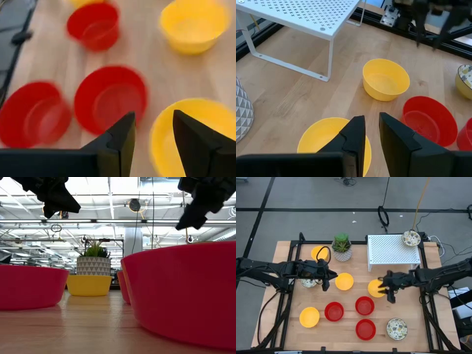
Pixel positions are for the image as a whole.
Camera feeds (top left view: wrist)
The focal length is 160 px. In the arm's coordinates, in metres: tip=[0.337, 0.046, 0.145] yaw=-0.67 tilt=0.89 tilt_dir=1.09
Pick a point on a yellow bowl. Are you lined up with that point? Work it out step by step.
Yellow bowl: pixel (218, 121)
Going straight down, the gripper lands at: (165, 148)
Gap right in the picture ≈ 0.075 m
Gap up in the picture ≈ 0.030 m
Picture right, in the arm's axes = (cos(yaw), sin(yaw)) = (cos(-0.67), sin(-0.67)) = (0.784, -0.621)
Picture up, in the arm's axes = (-sin(yaw), cos(yaw)) = (0.621, 0.784)
Move = gap right × picture right + gap up × picture up = 0.075 × (0.784, -0.621) + 0.030 × (0.621, 0.784) = (0.077, -0.023) m
New position = tip + move = (0.337, 0.046) + (0.077, -0.023) = (0.414, 0.023) m
Length of the move = √(0.077² + (-0.023)²) = 0.080 m
Lined up (within 0.02 m)? 0.080 ≥ 0.02, so no
